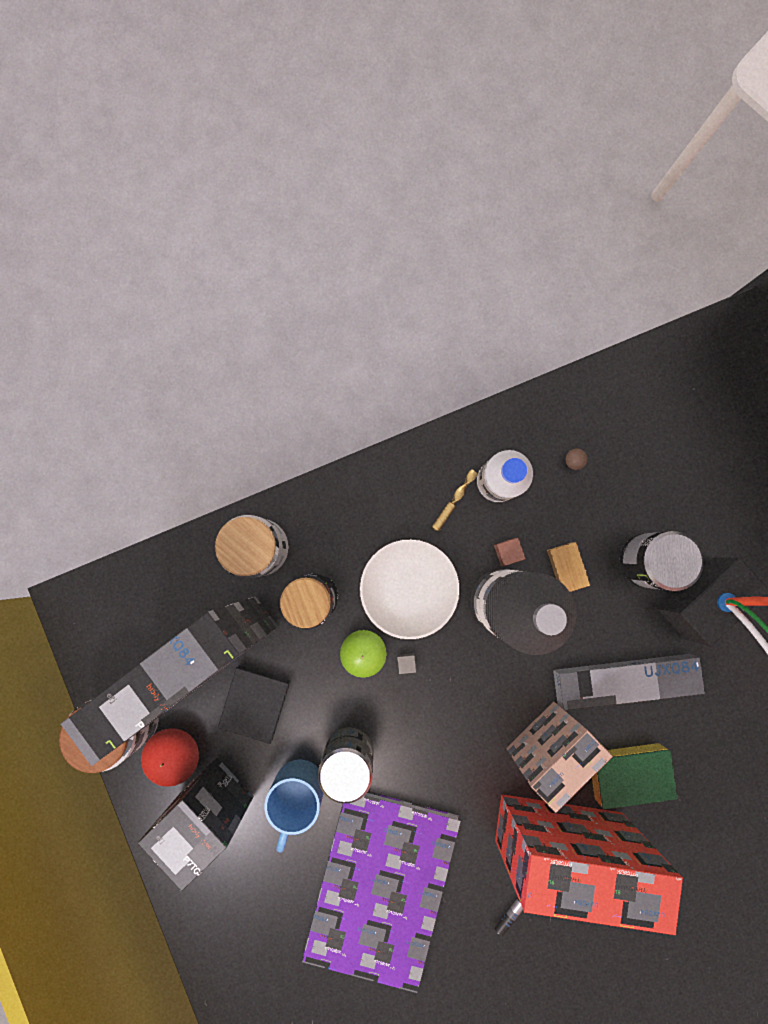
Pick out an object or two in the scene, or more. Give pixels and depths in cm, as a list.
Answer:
- battery [509, 918]: 104.3 cm
- sponge [635, 777]: 102.7 cm

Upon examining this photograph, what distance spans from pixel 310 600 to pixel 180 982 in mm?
721

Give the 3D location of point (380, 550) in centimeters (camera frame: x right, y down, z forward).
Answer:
(-0.5, 5.1, 105.0)

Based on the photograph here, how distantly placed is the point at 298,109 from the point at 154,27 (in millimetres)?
396

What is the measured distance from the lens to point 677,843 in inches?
41.85

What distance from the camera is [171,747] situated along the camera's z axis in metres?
1.007

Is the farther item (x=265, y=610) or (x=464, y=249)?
(x=464, y=249)

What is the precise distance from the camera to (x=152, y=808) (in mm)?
1063

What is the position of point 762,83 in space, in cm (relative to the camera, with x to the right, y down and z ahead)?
(66.7, -75.6, 139.0)

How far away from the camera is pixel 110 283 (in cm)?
183.4

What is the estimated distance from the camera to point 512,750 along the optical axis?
3.416 feet

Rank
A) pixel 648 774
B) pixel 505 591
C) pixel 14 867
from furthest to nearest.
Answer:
pixel 648 774
pixel 14 867
pixel 505 591

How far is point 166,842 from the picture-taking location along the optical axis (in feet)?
2.880

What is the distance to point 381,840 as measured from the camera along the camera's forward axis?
104.0cm

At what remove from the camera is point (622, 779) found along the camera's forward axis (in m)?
1.027

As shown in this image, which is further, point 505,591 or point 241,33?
point 241,33

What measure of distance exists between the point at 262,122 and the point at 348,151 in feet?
0.704

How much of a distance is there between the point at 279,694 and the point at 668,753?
0.516 m
